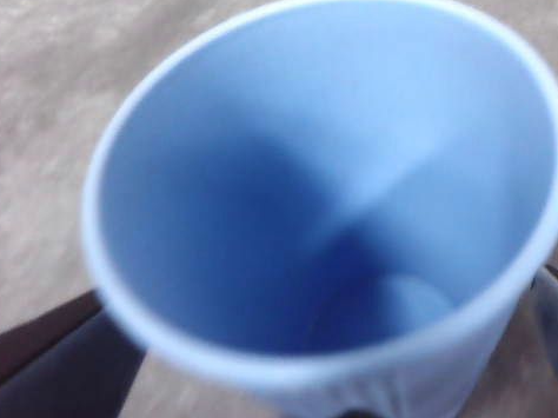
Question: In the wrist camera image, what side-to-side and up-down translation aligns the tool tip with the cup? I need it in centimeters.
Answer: Left by 0.6 centimetres; up by 1.3 centimetres.

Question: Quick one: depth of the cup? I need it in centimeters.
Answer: 14.8 centimetres.

